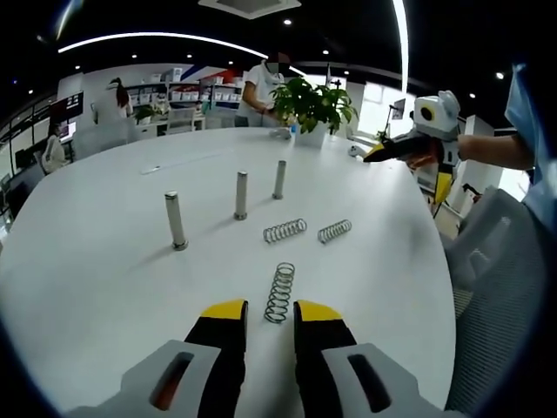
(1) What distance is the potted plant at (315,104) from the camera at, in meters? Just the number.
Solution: 0.651
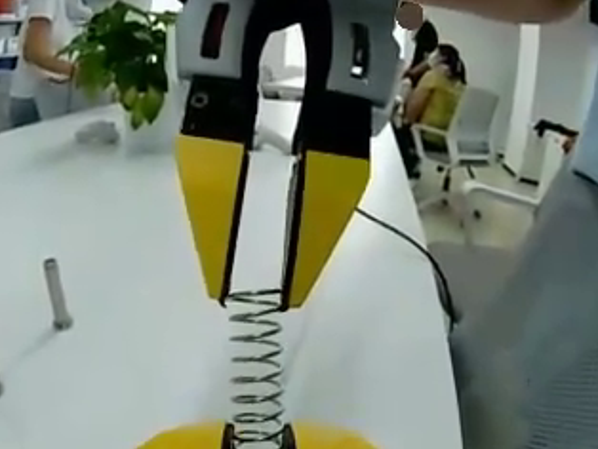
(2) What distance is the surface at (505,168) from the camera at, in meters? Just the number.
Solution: 4.501
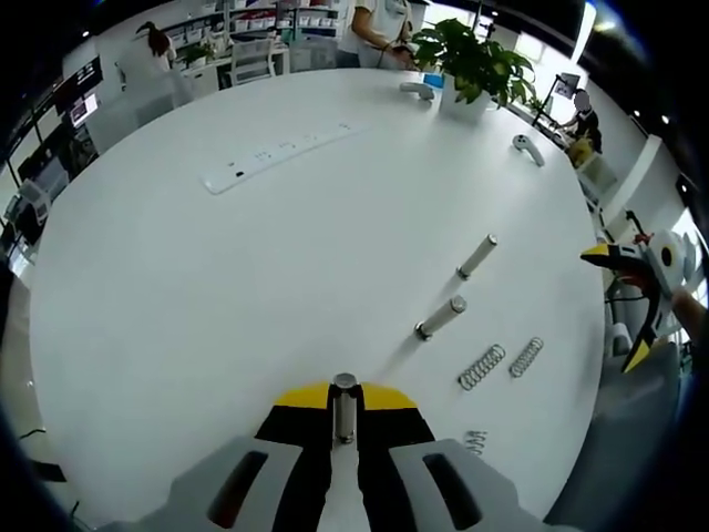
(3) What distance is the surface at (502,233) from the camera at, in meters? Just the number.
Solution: 0.265
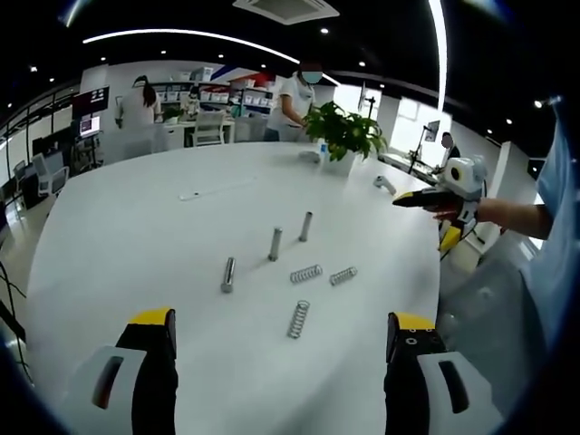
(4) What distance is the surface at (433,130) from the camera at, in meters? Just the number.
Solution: 1.808
